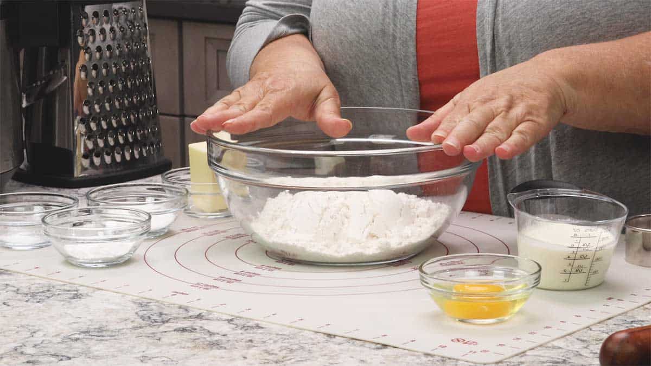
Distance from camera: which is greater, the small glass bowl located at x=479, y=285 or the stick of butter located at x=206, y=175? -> the stick of butter
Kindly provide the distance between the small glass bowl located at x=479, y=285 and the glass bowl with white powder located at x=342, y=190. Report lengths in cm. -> about 18.7cm
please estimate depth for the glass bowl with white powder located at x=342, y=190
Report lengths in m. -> about 1.161m
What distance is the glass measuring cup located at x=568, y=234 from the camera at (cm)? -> about 110.5cm
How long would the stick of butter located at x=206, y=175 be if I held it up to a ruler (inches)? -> about 3.3in
